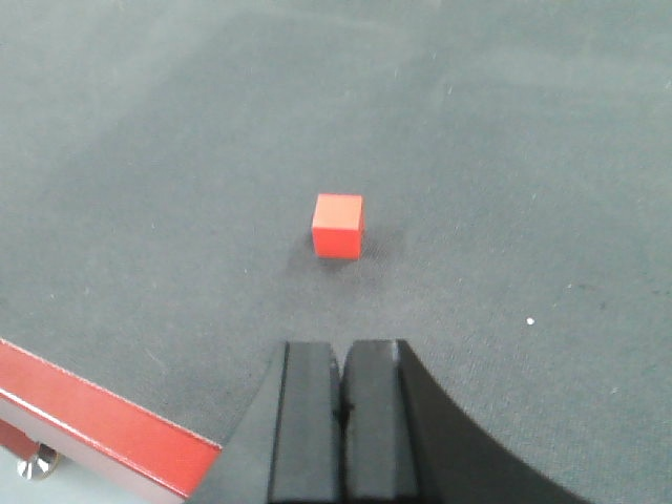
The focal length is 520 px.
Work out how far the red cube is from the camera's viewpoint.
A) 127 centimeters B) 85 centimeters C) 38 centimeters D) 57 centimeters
C

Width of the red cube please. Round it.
4 centimeters

